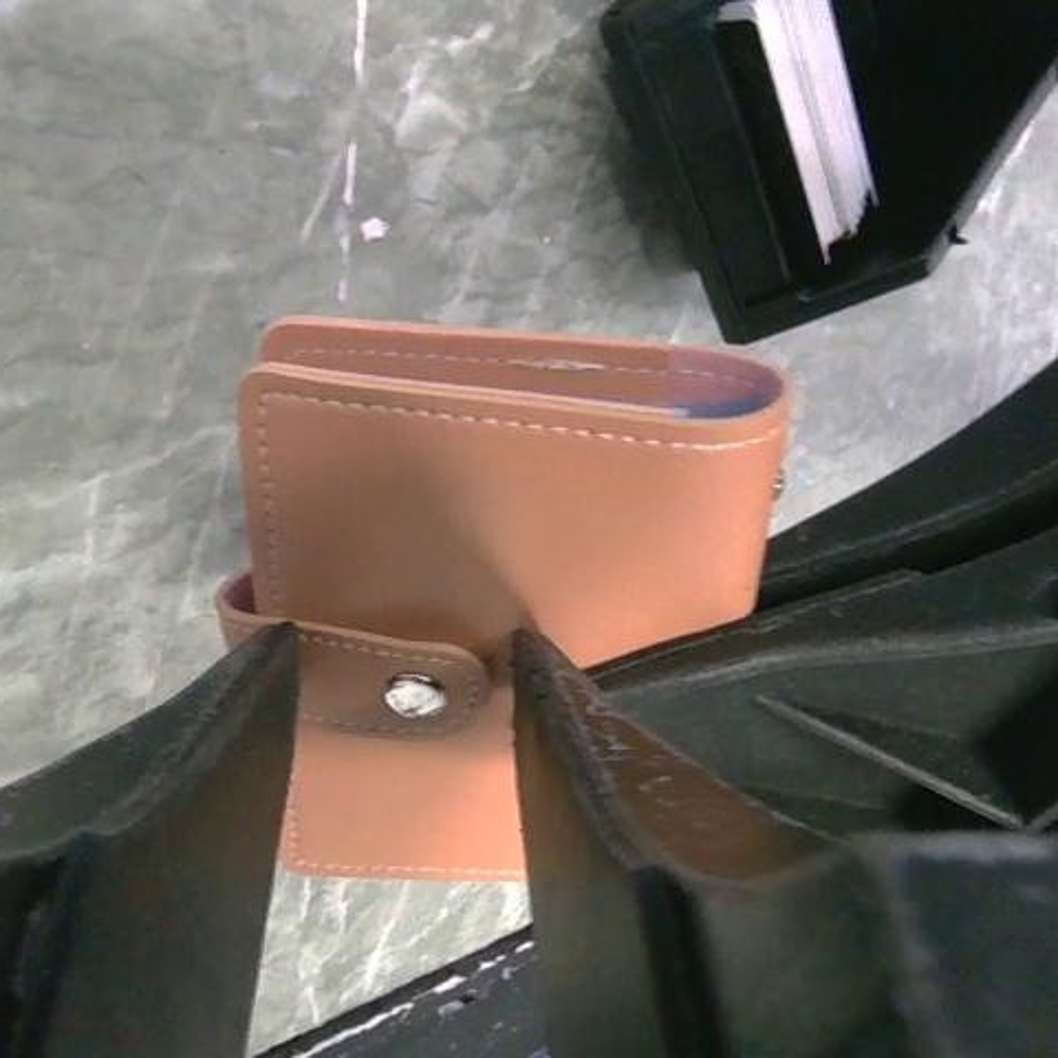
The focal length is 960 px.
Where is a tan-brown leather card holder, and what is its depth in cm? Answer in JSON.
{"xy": [505, 479], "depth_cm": 13.1}
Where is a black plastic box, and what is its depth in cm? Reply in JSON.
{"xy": [955, 60], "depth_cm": 33.9}
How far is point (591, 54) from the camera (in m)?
0.29
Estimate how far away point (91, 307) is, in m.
0.21
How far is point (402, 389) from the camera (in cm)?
12.5
